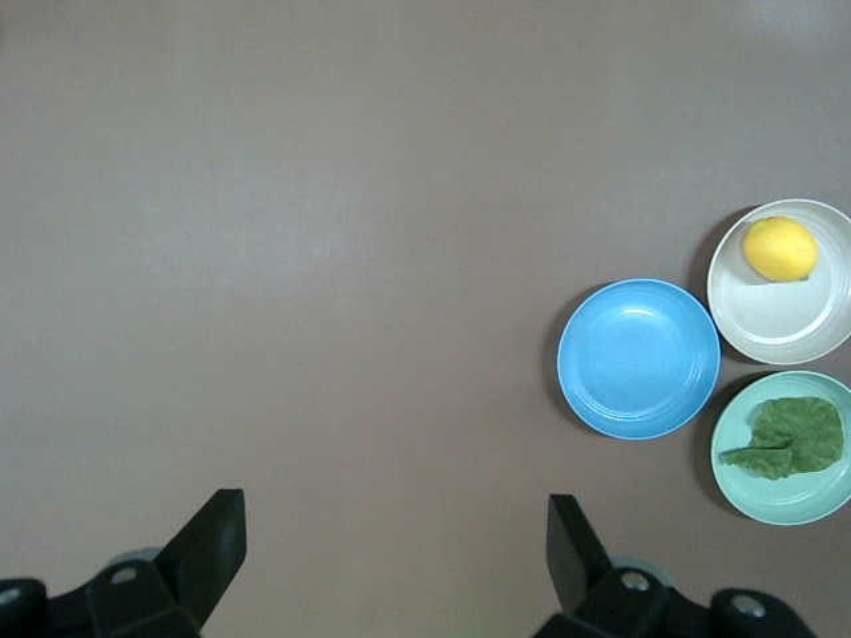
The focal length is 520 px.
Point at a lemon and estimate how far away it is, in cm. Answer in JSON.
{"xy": [781, 249], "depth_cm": 56.8}
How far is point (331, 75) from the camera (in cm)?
61.6
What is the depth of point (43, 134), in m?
0.63
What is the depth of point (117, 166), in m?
0.63
